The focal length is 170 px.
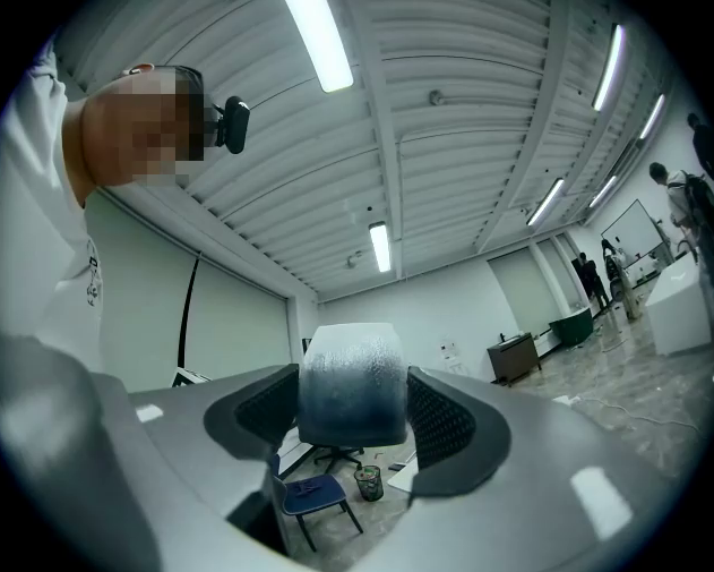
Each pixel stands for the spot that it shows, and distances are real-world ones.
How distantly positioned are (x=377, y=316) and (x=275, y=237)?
2.59 meters

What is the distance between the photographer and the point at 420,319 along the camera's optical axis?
345.3 centimetres

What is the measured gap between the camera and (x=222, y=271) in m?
1.84

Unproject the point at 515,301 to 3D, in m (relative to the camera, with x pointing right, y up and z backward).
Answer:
(3.644, -0.375, -3.098)

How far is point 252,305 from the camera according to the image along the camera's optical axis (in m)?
2.25

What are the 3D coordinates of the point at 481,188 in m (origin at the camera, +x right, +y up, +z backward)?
(1.797, 1.402, -1.943)

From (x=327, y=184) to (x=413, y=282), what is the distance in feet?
9.46

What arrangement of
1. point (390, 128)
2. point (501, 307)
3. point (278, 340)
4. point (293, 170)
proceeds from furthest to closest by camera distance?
point (501, 307)
point (278, 340)
point (293, 170)
point (390, 128)

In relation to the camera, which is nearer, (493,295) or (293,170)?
(293,170)

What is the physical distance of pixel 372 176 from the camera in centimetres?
160.8

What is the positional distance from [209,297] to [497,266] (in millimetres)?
5486

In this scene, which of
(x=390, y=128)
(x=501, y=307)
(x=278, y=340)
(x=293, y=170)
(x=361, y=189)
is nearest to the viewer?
(x=390, y=128)

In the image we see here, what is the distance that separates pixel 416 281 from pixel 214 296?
3.70 meters

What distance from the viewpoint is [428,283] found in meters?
3.69

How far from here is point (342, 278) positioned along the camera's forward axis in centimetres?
360.3

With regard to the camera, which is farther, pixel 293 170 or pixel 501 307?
pixel 501 307

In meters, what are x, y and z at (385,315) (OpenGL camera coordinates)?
(0.619, -0.646, -3.688)

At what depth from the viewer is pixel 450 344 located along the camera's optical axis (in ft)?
9.55

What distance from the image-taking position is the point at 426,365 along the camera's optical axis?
308.8cm

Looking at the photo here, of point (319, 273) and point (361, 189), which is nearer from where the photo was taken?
point (361, 189)

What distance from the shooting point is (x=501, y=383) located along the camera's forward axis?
2411 millimetres

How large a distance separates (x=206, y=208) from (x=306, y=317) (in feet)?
8.11

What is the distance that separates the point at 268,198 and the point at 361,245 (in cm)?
153.0
